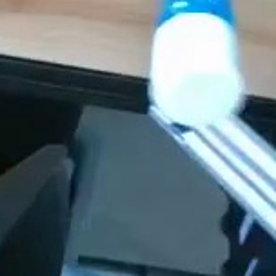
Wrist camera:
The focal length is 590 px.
1. Find the depth of the spot at column 157, row 13. Answer in a sentence.
The camera sees the spot at column 157, row 13 at a depth of 24.2 cm.
2. Judge whether the spot at column 111, row 11 lies more than 10 cm away from the camera.
Yes.
3. Which one is more in the foreground, the spot at column 58, row 38 or the spot at column 0, row 231? Answer in a sentence.
Comparing how far the spot at column 58, row 38 and the spot at column 0, row 231 are from the camera, the nearer is the spot at column 0, row 231.
4. how far away is the spot at column 157, row 13 from the spot at column 111, row 11
Answer in a sentence.
The direct distance between the spot at column 111, row 11 and the spot at column 157, row 13 works out to 1.9 cm.
5. At what distance from the camera does the spot at column 11, row 235 appear? Answer in a sentence.
The depth of the spot at column 11, row 235 is 7.2 cm.
6. What is the distance between the camera and the spot at column 31, row 40? Answer in a sentence.
The z-distance from the camera to the spot at column 31, row 40 is 25.6 cm.
7. How far from the camera would you say the spot at column 97, row 89 is? Answer in a sentence.
The camera sees the spot at column 97, row 89 at a depth of 27.2 cm.
